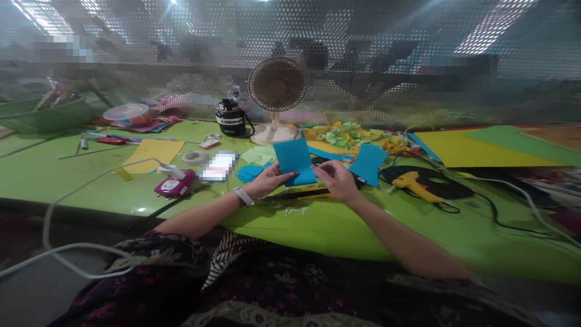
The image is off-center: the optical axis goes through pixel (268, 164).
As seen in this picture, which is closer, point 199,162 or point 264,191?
point 264,191

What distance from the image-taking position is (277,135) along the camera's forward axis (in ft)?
1.915

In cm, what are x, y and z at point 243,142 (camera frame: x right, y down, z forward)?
(-10.2, -12.3, 58.3)

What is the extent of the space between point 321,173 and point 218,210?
0.232 m

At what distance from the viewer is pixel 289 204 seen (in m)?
0.356

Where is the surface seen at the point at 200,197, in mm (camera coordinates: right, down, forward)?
(-177, 113, 370)

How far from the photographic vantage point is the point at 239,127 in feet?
1.860

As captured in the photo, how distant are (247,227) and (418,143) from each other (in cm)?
75.6

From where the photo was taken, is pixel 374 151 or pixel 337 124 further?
pixel 337 124

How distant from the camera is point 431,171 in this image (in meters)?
0.460

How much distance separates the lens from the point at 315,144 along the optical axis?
1.866ft

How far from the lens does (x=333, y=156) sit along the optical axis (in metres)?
0.509

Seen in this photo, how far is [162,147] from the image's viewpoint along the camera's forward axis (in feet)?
1.755

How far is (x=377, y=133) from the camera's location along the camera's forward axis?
55.2cm

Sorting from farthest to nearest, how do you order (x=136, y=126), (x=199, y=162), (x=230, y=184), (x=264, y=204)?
(x=136, y=126) → (x=199, y=162) → (x=230, y=184) → (x=264, y=204)

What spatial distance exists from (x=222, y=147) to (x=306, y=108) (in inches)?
22.88

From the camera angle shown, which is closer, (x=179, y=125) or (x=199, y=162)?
(x=199, y=162)

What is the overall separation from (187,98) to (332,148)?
94.0cm

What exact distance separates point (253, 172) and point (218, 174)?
0.104 meters

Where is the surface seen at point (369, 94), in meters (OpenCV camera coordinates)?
(0.856, -0.799, 1.199)

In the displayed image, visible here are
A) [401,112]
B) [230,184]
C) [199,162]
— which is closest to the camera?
[230,184]

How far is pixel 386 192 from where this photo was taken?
390 millimetres

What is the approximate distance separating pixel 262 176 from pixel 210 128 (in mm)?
512
